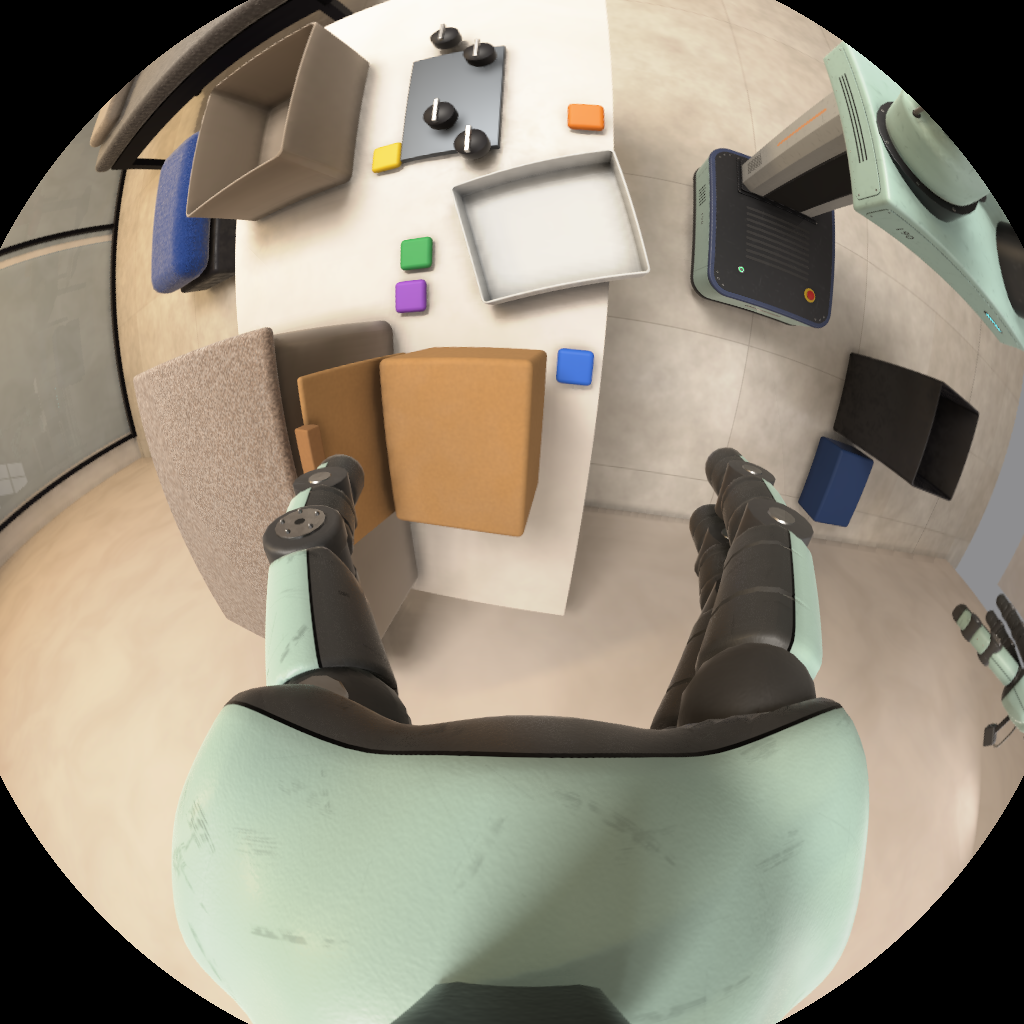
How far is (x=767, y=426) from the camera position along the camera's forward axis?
1.14m

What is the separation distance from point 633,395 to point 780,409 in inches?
25.95

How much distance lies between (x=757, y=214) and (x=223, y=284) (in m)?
2.51

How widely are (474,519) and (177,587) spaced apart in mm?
1350

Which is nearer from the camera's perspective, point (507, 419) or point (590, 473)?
point (507, 419)

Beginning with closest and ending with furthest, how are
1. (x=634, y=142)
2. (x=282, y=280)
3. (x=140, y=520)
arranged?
(x=282, y=280)
(x=634, y=142)
(x=140, y=520)

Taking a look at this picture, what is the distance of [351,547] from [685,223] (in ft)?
4.74

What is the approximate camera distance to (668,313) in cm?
103.4

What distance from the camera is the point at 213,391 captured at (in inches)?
12.68

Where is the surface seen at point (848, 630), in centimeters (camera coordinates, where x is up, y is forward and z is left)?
(-44.0, 80.1, -125.1)

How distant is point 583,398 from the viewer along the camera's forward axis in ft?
1.85

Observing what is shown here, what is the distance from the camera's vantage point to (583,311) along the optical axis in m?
0.49

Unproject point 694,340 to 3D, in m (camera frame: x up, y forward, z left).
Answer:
(0.639, 1.061, -0.680)

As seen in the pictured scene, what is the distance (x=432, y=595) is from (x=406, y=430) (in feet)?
2.36

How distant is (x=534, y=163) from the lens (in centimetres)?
32.9

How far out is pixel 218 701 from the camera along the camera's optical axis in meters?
0.58

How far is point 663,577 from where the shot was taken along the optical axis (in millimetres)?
1105

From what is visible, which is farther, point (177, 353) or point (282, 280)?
point (177, 353)

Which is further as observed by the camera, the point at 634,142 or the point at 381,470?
the point at 634,142

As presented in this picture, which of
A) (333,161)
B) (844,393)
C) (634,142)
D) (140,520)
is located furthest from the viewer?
(140,520)

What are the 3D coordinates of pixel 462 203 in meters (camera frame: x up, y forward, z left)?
(0.506, 0.407, 0.081)

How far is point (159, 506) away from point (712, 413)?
9.830 feet

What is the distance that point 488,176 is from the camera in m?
0.35
